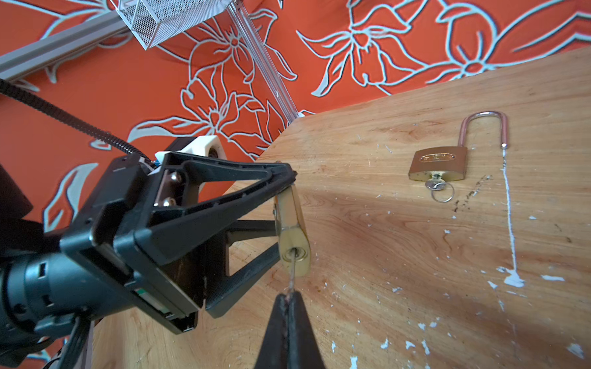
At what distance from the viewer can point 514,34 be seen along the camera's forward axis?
364mm

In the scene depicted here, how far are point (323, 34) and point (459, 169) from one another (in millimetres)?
462

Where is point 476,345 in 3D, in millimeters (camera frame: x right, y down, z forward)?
(125, 104, 161)

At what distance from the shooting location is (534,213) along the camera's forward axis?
200 millimetres

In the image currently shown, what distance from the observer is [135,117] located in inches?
19.78

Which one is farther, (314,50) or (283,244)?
(314,50)

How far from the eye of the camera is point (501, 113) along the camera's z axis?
0.975 feet

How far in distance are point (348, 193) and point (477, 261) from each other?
0.564 ft

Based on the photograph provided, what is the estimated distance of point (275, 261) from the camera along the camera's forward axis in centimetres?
15.6

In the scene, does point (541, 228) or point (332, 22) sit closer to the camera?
point (541, 228)

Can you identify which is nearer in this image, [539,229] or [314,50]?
[539,229]

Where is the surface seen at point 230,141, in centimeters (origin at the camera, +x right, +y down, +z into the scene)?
(-19.8, -12.2, 66.3)

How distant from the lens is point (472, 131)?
1.006 feet

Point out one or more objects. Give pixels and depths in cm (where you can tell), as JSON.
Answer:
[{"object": "brass padlock", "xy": [293, 241], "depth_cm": 11.6}, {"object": "key", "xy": [294, 273]}]

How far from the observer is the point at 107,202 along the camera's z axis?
0.10m

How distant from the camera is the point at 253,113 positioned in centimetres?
70.8

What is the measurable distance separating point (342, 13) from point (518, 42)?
0.32 m

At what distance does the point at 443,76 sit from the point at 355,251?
413mm
